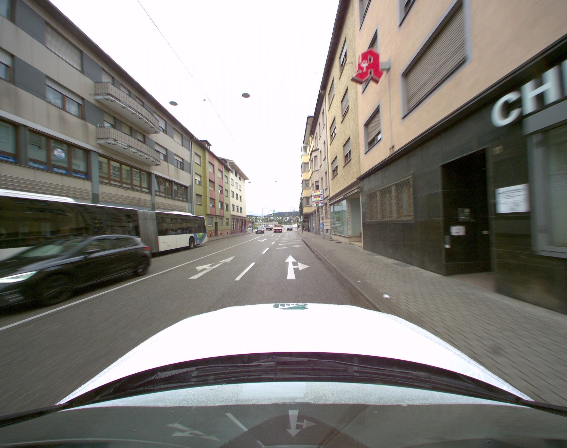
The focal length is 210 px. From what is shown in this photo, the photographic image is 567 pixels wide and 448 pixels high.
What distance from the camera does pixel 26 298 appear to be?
444 centimetres

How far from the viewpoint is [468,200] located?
5474 mm

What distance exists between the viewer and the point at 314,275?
686 centimetres

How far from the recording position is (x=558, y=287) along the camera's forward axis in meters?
3.10

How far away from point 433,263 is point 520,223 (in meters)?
2.49

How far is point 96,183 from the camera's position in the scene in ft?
46.9

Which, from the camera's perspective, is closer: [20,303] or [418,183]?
[20,303]

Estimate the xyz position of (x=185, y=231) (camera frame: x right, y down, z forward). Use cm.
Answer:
(-819, 71, 1701)

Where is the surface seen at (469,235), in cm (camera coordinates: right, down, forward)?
(467, 31, 543)

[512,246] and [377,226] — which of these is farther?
[377,226]

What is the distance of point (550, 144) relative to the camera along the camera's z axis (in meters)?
3.36

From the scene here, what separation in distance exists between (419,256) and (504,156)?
3.47m

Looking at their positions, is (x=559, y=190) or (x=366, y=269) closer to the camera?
(x=559, y=190)

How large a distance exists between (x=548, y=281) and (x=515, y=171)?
1807 millimetres

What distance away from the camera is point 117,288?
19.5 feet

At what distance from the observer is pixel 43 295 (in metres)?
4.37

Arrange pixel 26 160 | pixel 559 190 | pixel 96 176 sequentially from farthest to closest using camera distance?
1. pixel 96 176
2. pixel 26 160
3. pixel 559 190

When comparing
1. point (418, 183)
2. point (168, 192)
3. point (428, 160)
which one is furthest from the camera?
point (168, 192)

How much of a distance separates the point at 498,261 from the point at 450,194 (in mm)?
2121

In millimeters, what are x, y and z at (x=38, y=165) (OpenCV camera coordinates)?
(-13228, -3007, 11279)

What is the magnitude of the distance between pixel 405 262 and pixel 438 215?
230cm

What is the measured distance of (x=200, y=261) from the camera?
394 inches

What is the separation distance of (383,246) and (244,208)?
54.9m
